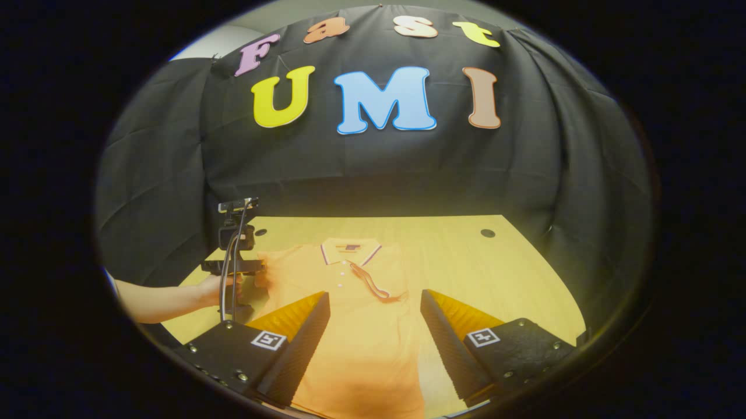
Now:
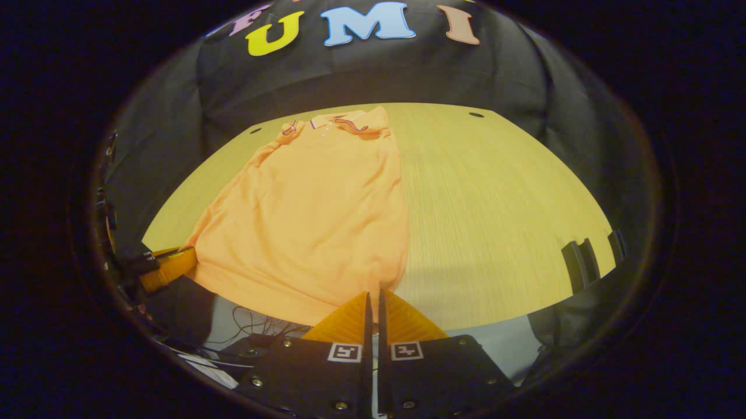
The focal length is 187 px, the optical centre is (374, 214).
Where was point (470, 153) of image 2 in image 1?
hidden
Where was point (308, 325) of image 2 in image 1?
out of view
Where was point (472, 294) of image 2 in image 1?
out of view
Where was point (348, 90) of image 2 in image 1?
[360, 198]
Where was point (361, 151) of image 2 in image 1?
[381, 325]
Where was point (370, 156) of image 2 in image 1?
[391, 335]
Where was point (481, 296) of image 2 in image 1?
out of view
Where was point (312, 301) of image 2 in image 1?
out of view
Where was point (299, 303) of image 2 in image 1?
out of view
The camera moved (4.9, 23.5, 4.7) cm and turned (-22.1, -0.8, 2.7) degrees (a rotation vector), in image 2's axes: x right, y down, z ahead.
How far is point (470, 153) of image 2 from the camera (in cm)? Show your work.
Match in image 1: hidden, so can't triangulate
Depth by eye ≈ 29.3 cm
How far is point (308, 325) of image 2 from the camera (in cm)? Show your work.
Match in image 1: out of view, so can't triangulate
Depth by eye ≈ 12.4 cm
